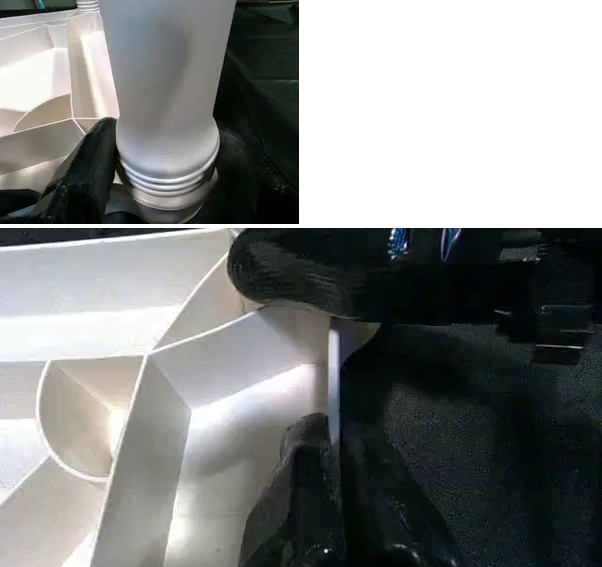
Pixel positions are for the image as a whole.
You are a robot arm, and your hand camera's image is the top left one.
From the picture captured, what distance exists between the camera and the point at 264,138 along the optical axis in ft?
0.544

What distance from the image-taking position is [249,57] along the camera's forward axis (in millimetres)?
289

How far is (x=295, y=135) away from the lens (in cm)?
16.6

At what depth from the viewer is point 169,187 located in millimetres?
76

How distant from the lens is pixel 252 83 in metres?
0.232

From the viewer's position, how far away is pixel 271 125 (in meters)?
0.178
